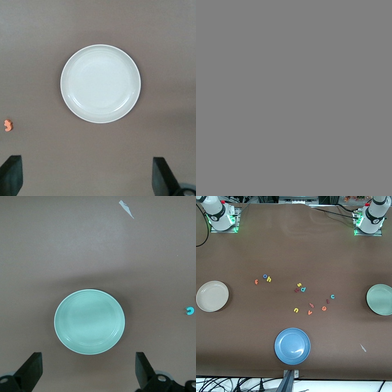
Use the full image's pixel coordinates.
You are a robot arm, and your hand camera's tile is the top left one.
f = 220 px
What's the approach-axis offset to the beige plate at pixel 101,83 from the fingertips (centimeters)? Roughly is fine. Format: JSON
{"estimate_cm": 41}
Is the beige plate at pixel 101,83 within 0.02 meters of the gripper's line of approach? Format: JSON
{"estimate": true}
